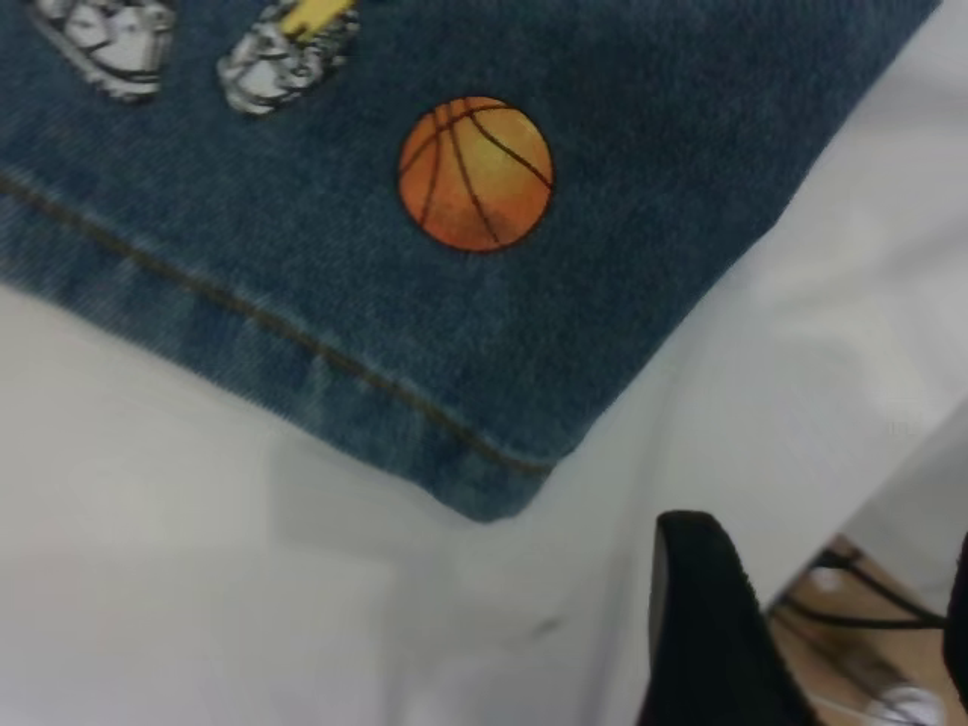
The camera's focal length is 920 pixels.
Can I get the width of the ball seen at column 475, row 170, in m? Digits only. 0.029
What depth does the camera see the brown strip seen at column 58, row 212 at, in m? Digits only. 0.171
